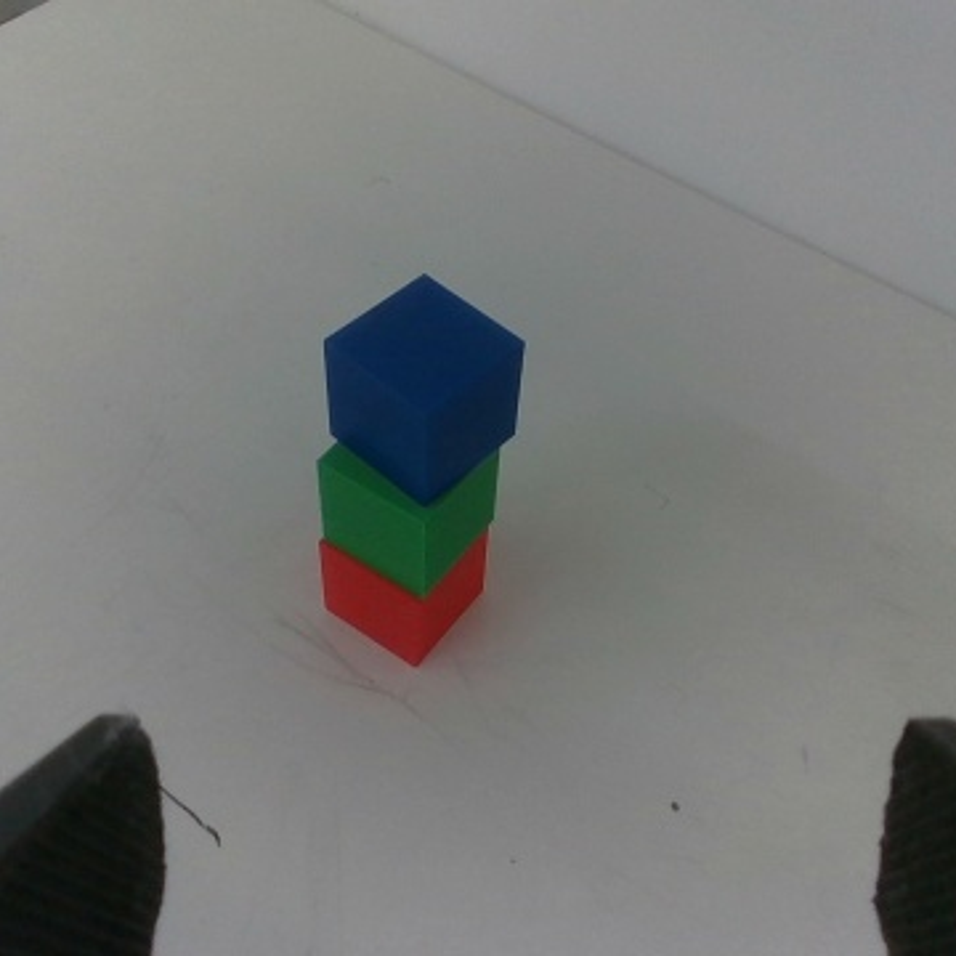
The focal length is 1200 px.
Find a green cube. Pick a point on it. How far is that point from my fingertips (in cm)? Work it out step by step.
Where the fingertips would meet: at (532, 795), depth: about 11.9 cm
Green cube: at (407, 540), depth: about 44.7 cm
Ahead = object depth - fingertip depth = 44.7 - 11.9 = 32.8 cm
Right of the fingertips: about -2.8 cm
Down from the fingertips: about -0.7 cm
Straight-line distance = sqrt(ahead^2 + right^2 + down^2) = sqrt(32.8^2 + (-2.8)^2 + (-0.7)^2) = 32.9 cm
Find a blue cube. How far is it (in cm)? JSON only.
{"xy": [420, 359], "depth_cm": 40.5}
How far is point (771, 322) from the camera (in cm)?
66.3
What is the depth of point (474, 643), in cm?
52.4
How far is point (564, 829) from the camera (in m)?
0.47
